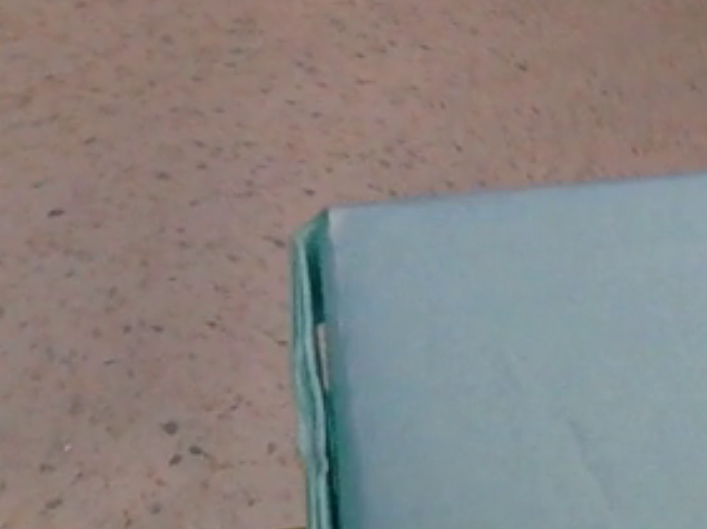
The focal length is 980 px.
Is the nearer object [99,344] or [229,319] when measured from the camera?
[99,344]

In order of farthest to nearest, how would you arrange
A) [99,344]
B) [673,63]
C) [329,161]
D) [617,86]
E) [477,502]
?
[673,63], [617,86], [329,161], [99,344], [477,502]

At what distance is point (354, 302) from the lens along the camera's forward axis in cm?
7.5

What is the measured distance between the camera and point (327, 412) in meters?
0.07

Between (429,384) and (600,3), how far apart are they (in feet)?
1.65

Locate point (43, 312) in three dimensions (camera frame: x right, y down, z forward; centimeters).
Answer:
(-8.2, 1.2, 25.7)

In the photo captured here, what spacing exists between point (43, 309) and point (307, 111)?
13.5 cm

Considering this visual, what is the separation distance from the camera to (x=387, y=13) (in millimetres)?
418

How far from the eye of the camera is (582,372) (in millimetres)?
71

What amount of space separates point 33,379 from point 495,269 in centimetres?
19.5

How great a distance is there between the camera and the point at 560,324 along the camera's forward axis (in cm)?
7.3

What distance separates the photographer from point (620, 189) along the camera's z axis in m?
0.08

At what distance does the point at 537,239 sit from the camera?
7.7 centimetres

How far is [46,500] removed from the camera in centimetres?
23.1

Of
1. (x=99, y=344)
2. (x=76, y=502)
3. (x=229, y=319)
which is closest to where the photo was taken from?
(x=76, y=502)

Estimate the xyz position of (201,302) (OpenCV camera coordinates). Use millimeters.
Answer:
(-44, 11, 286)

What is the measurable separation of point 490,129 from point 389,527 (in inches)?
13.99

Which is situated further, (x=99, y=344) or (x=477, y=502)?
(x=99, y=344)

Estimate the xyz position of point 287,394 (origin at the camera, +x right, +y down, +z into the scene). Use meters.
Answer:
(-0.019, 0.037, 0.283)

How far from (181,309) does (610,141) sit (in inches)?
10.03

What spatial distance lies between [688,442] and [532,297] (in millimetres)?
15

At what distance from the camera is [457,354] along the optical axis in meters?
0.07

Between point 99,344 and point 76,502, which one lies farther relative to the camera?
point 99,344
